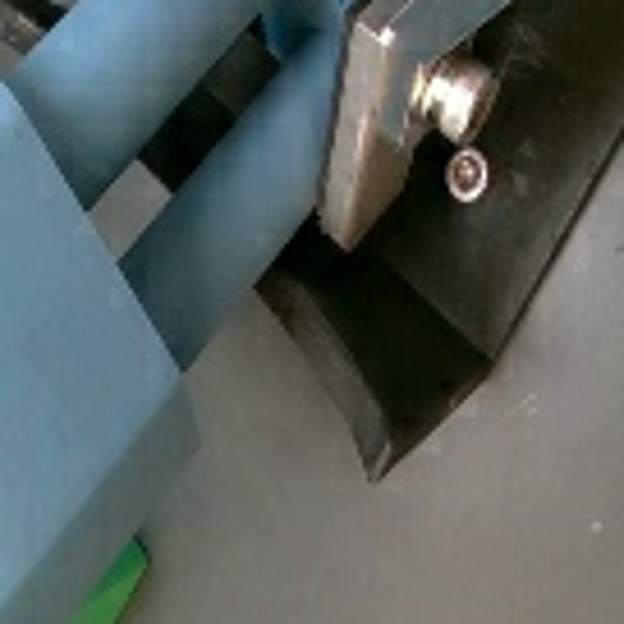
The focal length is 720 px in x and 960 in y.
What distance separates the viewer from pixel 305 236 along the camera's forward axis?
15.7 centimetres

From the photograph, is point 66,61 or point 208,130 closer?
point 66,61

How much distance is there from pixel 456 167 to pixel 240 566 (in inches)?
4.30

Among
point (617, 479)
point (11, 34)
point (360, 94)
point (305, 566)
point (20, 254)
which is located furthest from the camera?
point (305, 566)

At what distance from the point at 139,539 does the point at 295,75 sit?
0.14 meters

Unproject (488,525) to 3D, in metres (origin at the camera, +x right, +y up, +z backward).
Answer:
(0.042, -0.039, -0.186)

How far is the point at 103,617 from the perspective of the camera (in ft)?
0.73

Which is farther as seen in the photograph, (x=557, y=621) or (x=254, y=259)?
(x=557, y=621)

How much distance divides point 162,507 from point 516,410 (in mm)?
111

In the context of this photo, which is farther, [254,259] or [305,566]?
[305,566]

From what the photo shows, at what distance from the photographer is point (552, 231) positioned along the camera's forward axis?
167mm

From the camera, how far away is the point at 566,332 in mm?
175

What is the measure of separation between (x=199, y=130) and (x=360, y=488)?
0.09 meters

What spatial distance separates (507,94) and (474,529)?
3.14 inches

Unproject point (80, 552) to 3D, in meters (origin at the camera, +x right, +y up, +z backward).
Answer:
(-0.035, -0.028, -0.108)

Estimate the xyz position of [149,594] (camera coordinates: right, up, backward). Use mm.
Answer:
(-53, -69, -233)

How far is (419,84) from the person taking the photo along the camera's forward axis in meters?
0.12

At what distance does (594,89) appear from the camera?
6.37 inches

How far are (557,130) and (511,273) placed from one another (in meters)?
0.03

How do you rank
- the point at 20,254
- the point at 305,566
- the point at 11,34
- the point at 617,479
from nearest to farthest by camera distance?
the point at 20,254, the point at 11,34, the point at 617,479, the point at 305,566

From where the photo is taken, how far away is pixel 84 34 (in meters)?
0.11

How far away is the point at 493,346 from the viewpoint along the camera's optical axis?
175 millimetres

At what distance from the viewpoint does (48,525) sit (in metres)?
0.10
